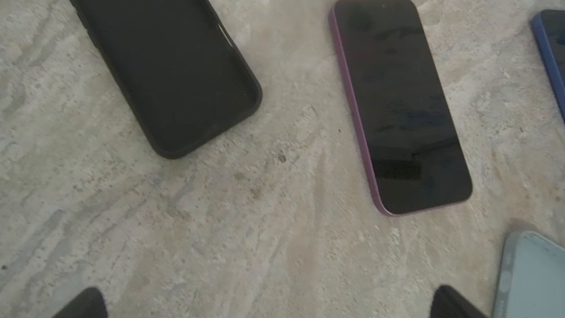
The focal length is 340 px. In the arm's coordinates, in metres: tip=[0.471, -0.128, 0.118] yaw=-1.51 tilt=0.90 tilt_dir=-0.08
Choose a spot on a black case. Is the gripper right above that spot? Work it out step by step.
Black case: at (154, 38)
Going straight down, the gripper lands at: (232, 291)
Offset right in the picture ~ -0.057 m
Offset up in the picture ~ 0.136 m
Picture right, in the arm's axes = (cos(yaw), sin(yaw)) = (cos(-1.51), sin(-1.51)) = (0.061, -0.998)
Picture up, in the arm's axes = (-sin(yaw), cos(yaw)) = (0.998, 0.061)
Move = offset right * picture right + offset up * picture up = -0.057 * (0.061, -0.998) + 0.136 * (0.998, 0.061) = (0.132, 0.065) m
New position = tip + move = (0.471, -0.128) + (0.132, 0.065) = (0.603, -0.063) m
Distance to move = sqrt(0.132**2 + 0.065**2) = 0.147 m
Lined up (within 0.02 m)? 0.147 >= 0.02, so no
